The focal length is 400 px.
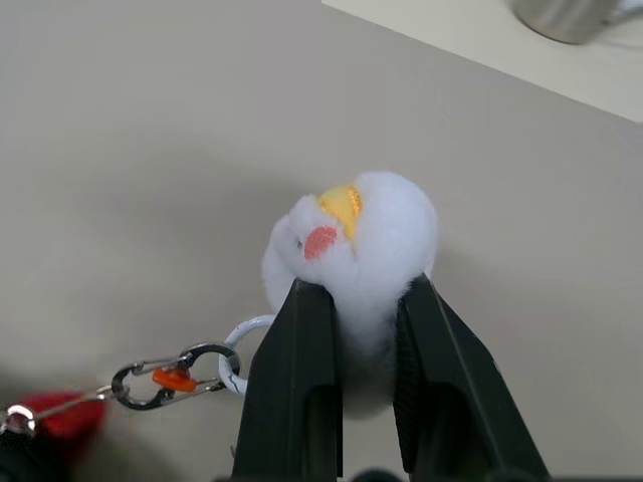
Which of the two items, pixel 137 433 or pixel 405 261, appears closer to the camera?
pixel 405 261

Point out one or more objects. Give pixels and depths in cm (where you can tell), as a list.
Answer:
- white fluffy charm (368,235): 7.4 cm
- small carabiner chain (175,374)

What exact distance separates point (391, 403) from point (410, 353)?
2.2 cm

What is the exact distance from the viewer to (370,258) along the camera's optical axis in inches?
2.82

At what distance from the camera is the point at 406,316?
0.219ft

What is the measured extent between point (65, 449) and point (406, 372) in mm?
116

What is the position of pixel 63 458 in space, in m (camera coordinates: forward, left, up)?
(0.120, 0.078, -0.067)

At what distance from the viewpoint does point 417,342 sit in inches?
2.45

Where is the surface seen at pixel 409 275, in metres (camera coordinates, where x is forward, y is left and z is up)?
(0.073, -0.017, -0.006)

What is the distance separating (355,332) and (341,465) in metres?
0.022

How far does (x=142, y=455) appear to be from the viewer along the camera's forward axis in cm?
12.5

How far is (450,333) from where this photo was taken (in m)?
0.064

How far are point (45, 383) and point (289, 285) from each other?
0.344ft

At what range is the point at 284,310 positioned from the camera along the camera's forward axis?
7.0 centimetres

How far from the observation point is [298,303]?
0.070 m

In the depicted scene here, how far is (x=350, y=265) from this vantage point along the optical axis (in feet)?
0.237
